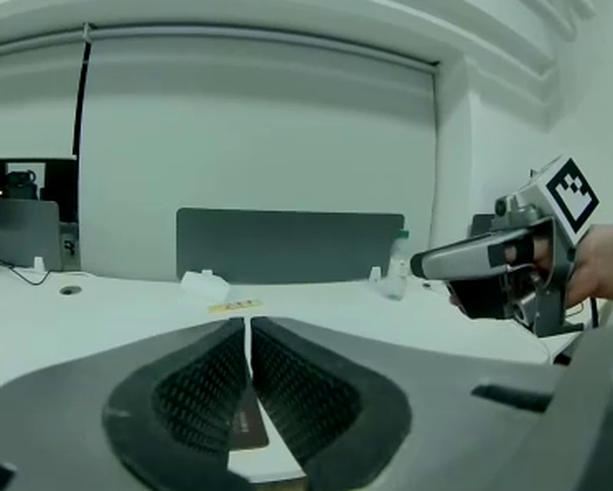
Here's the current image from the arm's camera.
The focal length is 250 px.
From the viewpoint of this photo, pixel <83, 238> is 81.0 cm away.
Comparing pixel <134, 216> and pixel <364, 175>, the smaller distance from the camera belongs to pixel <134, 216>.
The camera depth at pixel <145, 104> is 76.1 cm.
